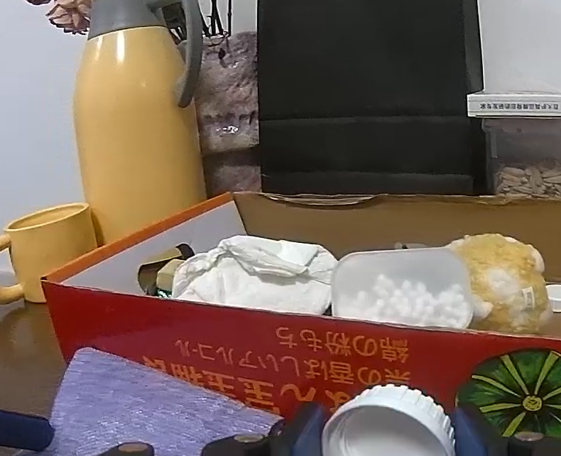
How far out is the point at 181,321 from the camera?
0.838 feet

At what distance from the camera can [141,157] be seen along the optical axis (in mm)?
537

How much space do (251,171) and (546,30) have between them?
405mm

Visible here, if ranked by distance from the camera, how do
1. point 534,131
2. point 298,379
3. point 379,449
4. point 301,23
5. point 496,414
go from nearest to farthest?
point 379,449 < point 496,414 < point 298,379 < point 534,131 < point 301,23

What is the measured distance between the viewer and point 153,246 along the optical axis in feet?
1.34

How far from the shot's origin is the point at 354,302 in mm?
248

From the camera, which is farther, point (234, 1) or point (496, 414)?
point (234, 1)

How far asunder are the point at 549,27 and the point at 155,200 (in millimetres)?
492

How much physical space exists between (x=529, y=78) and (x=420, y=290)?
1.504ft

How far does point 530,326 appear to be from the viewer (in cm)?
25.8

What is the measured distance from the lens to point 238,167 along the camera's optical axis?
0.67 metres

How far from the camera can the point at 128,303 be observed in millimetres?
272

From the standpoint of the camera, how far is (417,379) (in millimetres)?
201

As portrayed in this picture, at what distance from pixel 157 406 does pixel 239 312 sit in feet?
0.21

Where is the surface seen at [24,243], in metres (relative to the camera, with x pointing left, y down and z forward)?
(0.255, 0.009, 0.482)

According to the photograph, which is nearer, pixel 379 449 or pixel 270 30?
pixel 379 449

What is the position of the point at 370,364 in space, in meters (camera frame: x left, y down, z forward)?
(-0.036, 0.055, 0.209)

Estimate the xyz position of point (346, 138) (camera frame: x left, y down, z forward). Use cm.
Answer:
(-7.2, -10.1, 58.9)

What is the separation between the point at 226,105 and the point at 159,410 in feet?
1.53

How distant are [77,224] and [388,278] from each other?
36.5cm

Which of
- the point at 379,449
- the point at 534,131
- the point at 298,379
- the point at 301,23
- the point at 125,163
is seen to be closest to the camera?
the point at 379,449

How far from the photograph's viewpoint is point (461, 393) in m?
0.19

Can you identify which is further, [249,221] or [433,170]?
[433,170]
